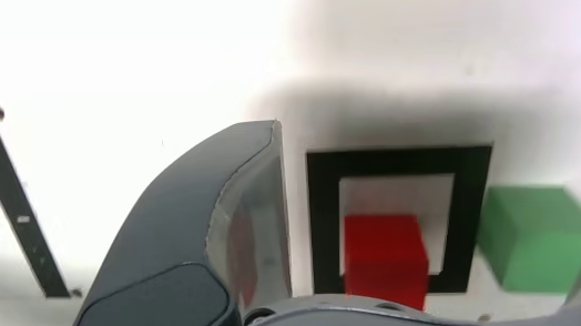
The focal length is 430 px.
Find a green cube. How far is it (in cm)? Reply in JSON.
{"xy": [536, 236], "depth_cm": 20.2}
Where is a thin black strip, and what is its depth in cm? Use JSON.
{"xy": [11, 194], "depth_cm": 26.2}
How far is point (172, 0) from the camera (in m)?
0.20
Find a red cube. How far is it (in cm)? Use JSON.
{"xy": [383, 252], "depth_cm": 22.2}
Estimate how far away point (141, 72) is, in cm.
21.8
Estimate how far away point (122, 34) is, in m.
0.21
